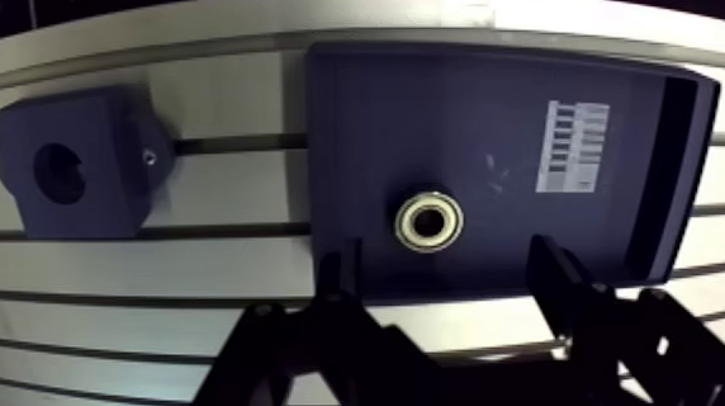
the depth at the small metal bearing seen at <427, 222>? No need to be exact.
10 inches.

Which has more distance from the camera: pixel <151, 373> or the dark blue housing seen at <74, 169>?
Pixel <151, 373>.

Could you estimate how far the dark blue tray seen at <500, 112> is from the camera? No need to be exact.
9 inches.

